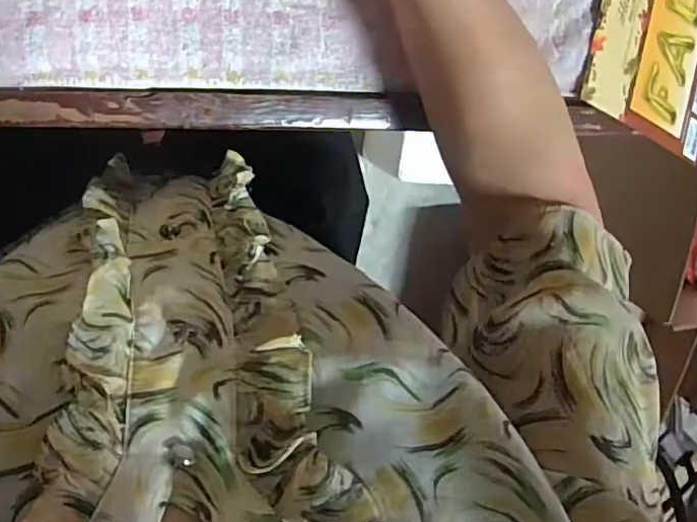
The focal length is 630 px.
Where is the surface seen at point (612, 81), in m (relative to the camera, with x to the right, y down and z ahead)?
(0.209, -0.120, 0.433)

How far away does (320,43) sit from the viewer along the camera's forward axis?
1.161ft

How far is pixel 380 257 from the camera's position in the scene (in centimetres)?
128.3

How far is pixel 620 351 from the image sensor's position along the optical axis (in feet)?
0.94

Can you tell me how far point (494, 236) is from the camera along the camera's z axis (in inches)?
13.55

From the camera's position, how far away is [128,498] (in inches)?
7.70

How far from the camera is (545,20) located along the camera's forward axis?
0.41m

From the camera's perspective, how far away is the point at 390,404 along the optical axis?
250mm

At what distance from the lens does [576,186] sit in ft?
1.06

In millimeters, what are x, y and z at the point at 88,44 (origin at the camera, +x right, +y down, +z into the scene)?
(-140, -119, 307)

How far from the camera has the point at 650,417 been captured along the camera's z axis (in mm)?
288
